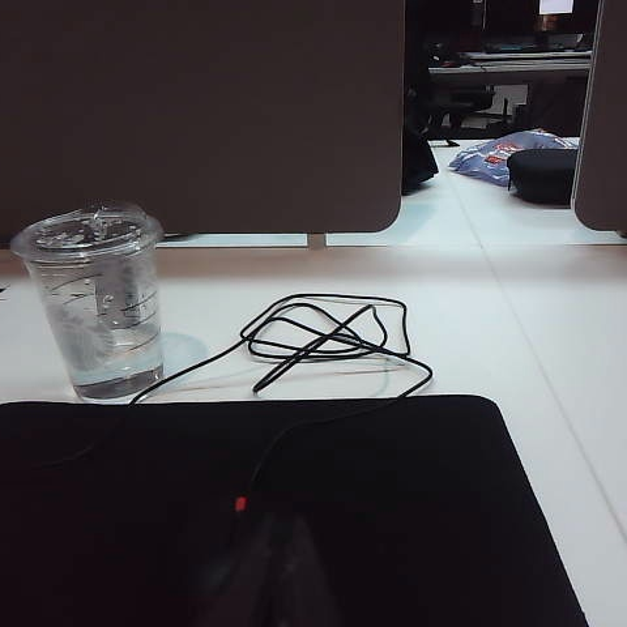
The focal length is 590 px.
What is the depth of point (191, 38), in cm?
62.0
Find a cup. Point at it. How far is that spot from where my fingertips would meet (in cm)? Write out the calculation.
Where the fingertips would meet: pixel (286, 542), depth ≈ 9.6 cm
Cup: pixel (89, 257), depth ≈ 37.4 cm
Forward = object depth - fingertip depth = 37.4 - 9.6 = 27.8 cm
Right of the fingertips ≈ -14.9 cm
Down from the fingertips ≈ -7.1 cm
Distance = √(forward² + right² + down²) = √(27.8² + (-14.9)² + (-7.1)²) = 32.3 cm
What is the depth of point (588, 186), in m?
0.70
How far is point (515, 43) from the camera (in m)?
3.05
